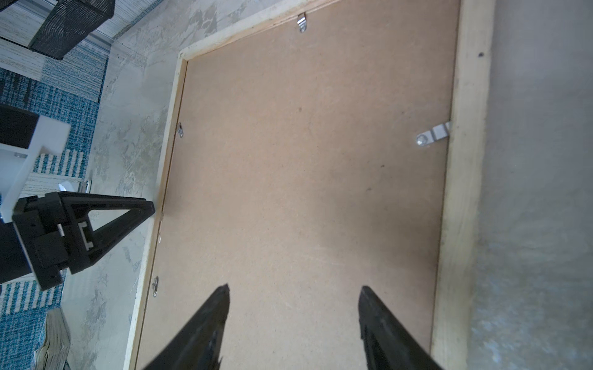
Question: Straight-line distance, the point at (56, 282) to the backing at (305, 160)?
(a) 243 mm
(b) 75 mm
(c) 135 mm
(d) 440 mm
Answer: (a)

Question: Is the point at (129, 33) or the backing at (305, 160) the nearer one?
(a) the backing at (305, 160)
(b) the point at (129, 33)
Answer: (a)

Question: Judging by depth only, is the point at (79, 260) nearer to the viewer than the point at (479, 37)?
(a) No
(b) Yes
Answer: (a)

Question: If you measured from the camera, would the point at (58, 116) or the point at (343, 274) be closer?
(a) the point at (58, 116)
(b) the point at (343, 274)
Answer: (b)

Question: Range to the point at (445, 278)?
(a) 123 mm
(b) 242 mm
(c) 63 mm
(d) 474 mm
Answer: (a)

